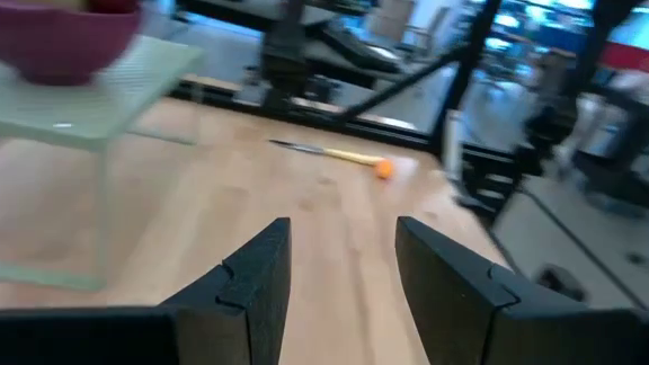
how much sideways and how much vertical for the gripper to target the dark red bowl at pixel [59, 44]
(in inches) 7.8 in left, then 1.9 in up
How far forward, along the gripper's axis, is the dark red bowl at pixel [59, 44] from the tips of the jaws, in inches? 7.4 in
